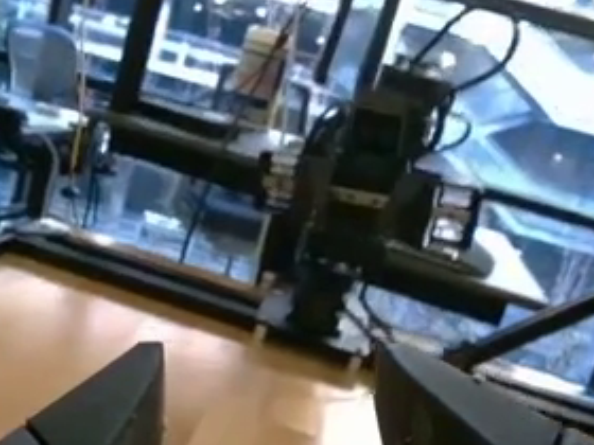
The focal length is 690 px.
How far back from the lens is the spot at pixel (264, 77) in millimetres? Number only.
1606

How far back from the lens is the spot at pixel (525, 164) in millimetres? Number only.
3565

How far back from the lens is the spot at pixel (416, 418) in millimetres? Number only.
90

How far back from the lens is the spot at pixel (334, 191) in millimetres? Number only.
589

